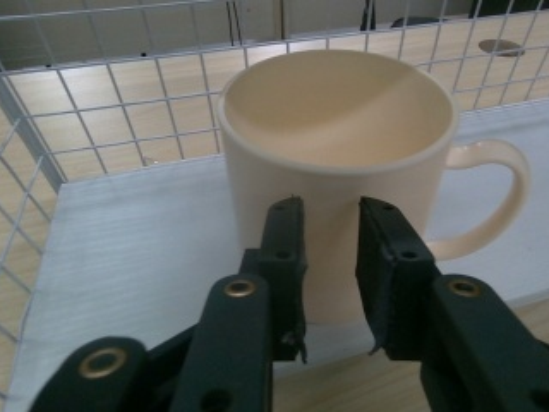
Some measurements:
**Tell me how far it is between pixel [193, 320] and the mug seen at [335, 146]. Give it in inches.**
I'd say 4.3 in.

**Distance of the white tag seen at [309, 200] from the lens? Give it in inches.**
I don't see a white tag.

